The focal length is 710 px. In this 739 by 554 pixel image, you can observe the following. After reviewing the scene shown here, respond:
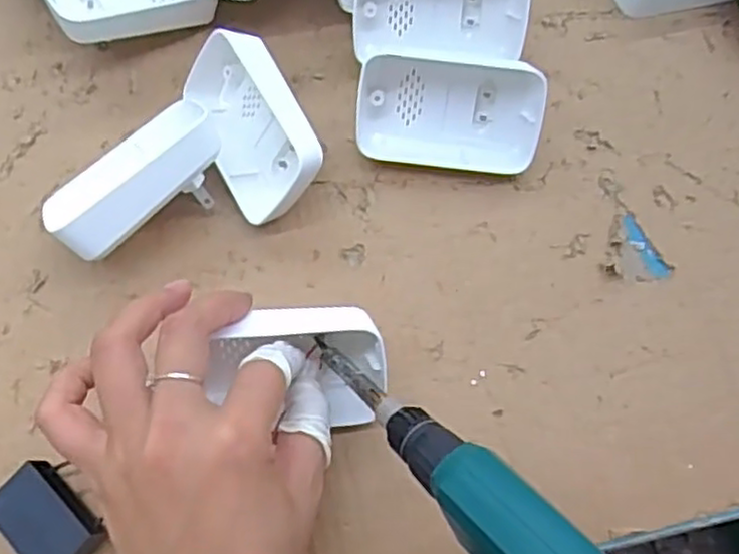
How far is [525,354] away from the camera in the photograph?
359 mm

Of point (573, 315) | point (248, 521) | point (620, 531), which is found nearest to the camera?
point (248, 521)

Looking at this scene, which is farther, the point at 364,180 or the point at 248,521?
the point at 364,180

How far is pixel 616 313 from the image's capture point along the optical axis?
1.202 ft

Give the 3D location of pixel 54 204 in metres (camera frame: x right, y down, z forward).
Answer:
(-0.161, -0.037, 0.364)

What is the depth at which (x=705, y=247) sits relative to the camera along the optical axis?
1.246ft

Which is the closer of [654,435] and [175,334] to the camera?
[175,334]

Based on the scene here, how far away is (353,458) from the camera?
341mm

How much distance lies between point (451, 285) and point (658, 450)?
128 millimetres

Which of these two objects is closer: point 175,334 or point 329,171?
point 175,334

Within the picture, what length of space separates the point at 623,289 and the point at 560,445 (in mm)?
89

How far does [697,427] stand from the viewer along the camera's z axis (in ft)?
1.130

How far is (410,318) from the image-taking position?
368 millimetres

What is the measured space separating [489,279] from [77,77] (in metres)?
0.268

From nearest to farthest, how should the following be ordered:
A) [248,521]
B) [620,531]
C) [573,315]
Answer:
[248,521] < [620,531] < [573,315]

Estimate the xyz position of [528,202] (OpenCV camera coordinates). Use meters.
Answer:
(0.087, -0.041, 0.391)

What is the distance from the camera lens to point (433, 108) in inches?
15.50

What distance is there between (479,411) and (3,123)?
31.3 centimetres

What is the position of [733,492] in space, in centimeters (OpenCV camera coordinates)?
(17.1, 10.1, 33.4)

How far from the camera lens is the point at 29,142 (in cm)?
40.7

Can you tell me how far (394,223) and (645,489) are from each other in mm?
181

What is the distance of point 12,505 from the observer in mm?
317

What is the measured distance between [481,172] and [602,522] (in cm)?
18.9
